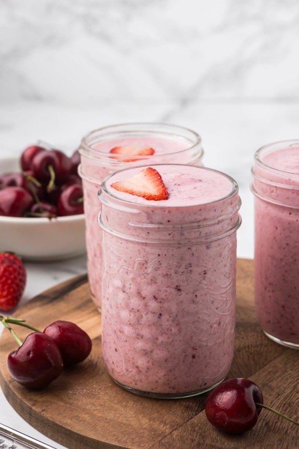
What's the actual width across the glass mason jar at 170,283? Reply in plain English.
For the glass mason jar at 170,283, the width is 6.6 centimetres.
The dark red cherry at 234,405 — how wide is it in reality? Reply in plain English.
The span of the dark red cherry at 234,405 from edge to edge is 2.6 centimetres.
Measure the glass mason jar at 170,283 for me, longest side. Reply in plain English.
At full length, the glass mason jar at 170,283 measures close to 11.6 centimetres.
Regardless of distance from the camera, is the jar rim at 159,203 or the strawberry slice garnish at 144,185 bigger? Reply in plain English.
Comparing the real dimensions of the jar rim at 159,203 and the strawberry slice garnish at 144,185, the bigger is the jar rim.
